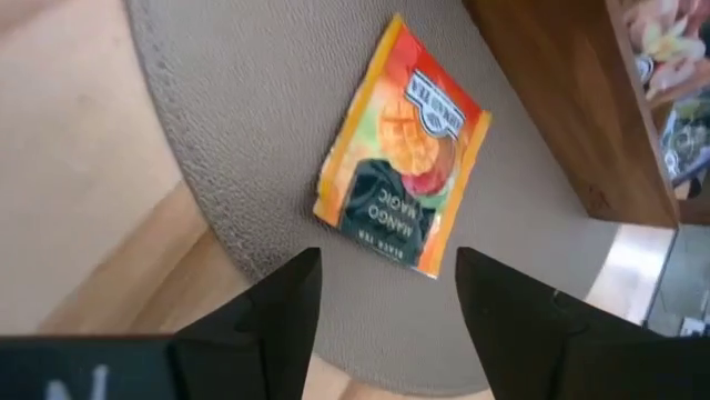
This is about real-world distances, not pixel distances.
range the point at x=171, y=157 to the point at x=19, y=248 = 36 millimeters
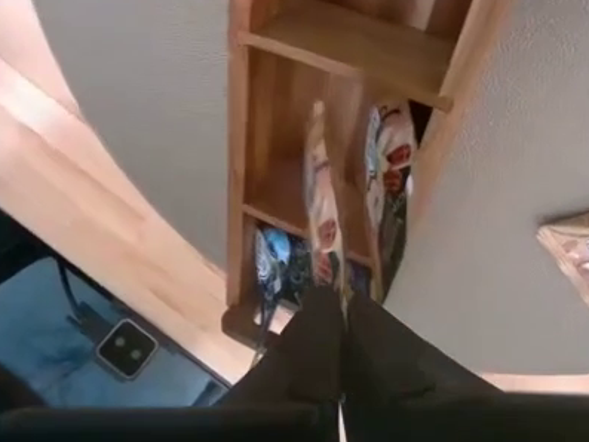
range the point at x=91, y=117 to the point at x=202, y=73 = 104 millimeters
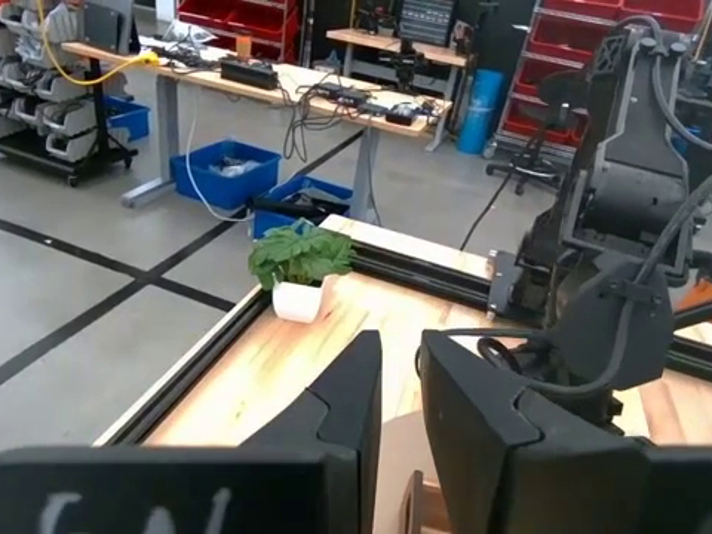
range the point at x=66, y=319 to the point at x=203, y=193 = 1115 millimeters
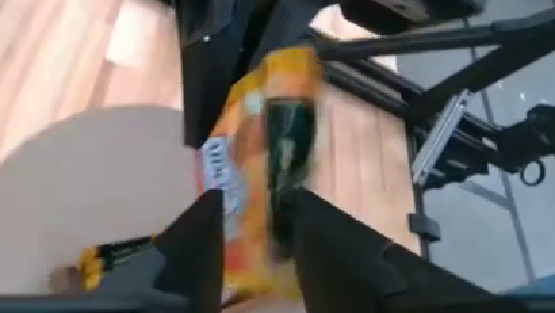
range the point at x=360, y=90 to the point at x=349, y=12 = 477 millimeters
